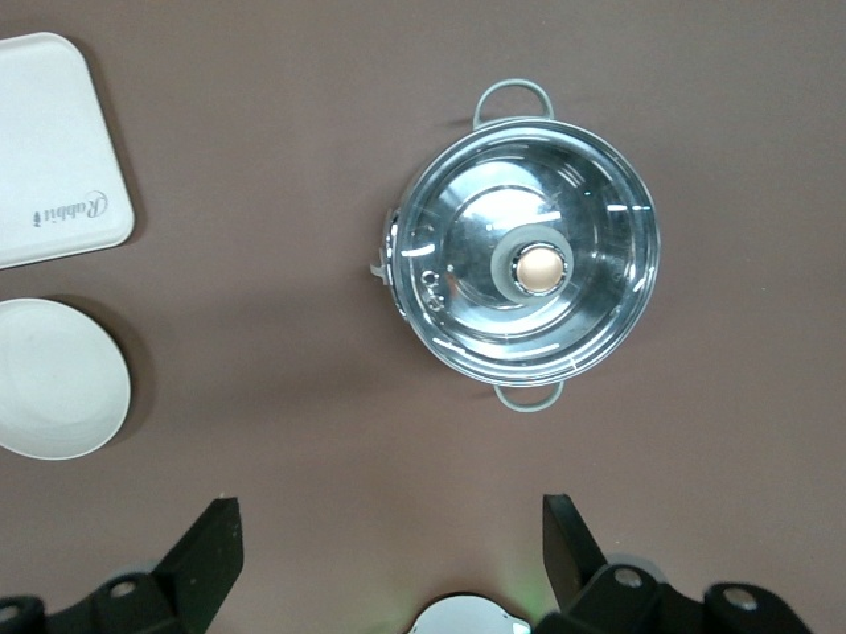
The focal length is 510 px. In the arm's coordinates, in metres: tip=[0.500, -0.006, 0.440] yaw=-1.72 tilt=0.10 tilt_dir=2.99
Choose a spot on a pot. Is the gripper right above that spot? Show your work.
Pot: at (518, 264)
Going straight down, the gripper lands at: (410, 307)
Offset right in the image ≈ 0.088 m
Offset up in the image ≈ 0.045 m
Image right, in the arm's axes = (cos(yaw), sin(yaw)) = (cos(-1.72), sin(-1.72)) = (-0.149, -0.989)
Image up, in the arm's axes = (-sin(yaw), cos(yaw)) = (0.989, -0.149)
Move = offset right × image right + offset up × image up = 0.088 × (-0.149, -0.989) + 0.045 × (0.989, -0.149) = (0.031, -0.094) m
Goal = tip + move = (0.500, -0.006) + (0.031, -0.094) = (0.531, -0.100) m
Length of the move = √(0.031² + (-0.094)²) = 0.099 m
Lined up (within 0.02 m)? 0.099 ≥ 0.02, so no
